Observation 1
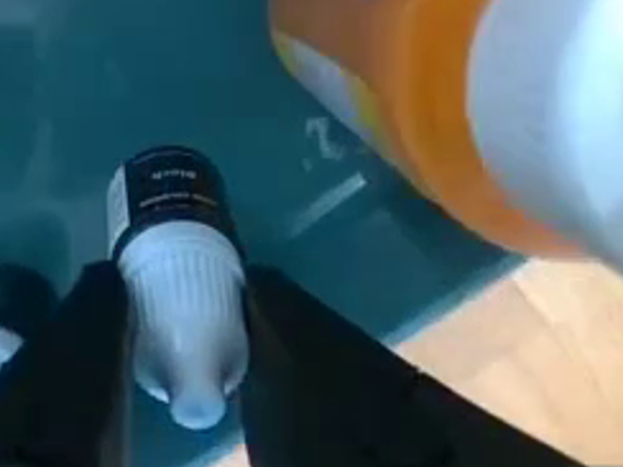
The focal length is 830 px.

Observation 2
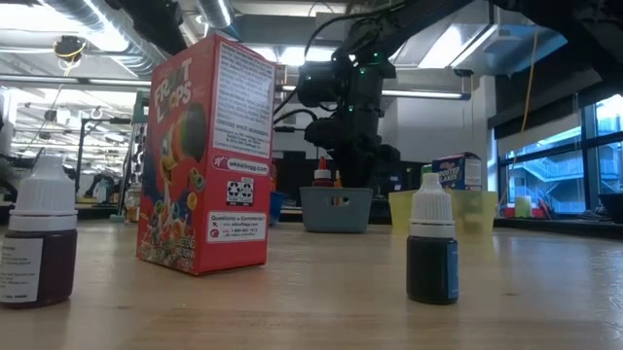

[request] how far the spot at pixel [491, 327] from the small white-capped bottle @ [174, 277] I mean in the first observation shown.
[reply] 86 millimetres
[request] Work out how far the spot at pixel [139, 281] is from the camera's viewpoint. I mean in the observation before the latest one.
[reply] 102 millimetres
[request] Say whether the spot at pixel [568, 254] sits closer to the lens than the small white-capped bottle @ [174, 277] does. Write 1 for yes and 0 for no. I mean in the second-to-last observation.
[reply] 1
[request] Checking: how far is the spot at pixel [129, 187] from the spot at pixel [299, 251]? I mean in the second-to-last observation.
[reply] 39 millimetres
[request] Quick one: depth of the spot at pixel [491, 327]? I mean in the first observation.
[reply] 172 millimetres
